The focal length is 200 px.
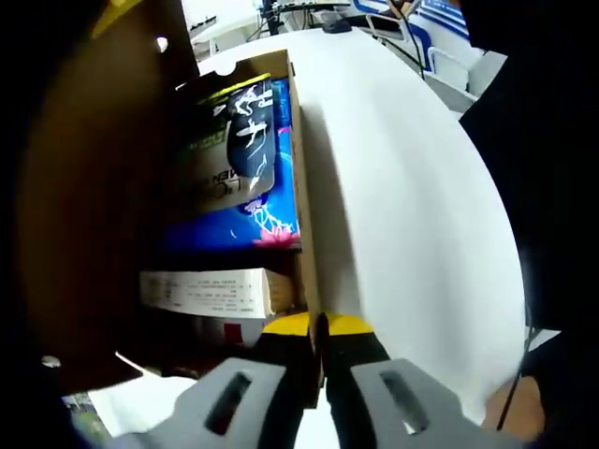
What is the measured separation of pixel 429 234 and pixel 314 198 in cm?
11.6

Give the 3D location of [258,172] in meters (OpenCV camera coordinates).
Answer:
(-0.038, -0.037, 0.129)

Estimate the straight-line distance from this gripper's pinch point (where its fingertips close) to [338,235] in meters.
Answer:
0.069

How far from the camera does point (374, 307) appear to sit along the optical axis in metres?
0.149

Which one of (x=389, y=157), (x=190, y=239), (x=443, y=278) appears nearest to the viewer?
(x=190, y=239)

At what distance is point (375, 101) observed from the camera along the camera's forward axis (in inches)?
8.96

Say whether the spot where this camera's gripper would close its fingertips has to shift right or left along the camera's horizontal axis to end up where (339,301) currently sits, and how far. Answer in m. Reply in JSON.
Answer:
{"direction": "right", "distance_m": 0.024}

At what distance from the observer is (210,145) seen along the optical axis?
14.5 cm

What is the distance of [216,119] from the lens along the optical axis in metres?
0.156

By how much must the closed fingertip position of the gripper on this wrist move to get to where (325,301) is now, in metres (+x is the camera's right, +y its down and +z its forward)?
(0.012, 0.011, 0.031)

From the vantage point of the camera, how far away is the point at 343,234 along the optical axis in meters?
0.172

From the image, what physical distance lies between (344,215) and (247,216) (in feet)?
0.294

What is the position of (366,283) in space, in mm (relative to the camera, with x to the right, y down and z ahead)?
(44, 48, 156)

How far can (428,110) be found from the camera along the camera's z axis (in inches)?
8.52

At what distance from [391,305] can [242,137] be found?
18.5 cm

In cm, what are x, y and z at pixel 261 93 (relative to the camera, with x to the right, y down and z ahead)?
(-5.2, -13.4, 15.9)

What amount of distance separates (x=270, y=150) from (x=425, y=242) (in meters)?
0.154

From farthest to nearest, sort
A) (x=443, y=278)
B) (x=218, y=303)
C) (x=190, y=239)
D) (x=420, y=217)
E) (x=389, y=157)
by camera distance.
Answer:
(x=389, y=157) > (x=420, y=217) > (x=443, y=278) > (x=190, y=239) > (x=218, y=303)

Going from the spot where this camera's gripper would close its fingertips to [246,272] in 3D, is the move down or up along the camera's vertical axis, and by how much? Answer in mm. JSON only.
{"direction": "up", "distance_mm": 25}

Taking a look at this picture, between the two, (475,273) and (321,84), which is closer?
(475,273)

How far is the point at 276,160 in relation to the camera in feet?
0.434

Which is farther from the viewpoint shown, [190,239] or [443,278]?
[443,278]

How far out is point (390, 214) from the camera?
0.568ft

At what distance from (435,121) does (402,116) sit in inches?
2.08

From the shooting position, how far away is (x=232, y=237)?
12.1 cm

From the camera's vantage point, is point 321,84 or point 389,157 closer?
point 389,157

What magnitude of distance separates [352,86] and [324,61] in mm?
122
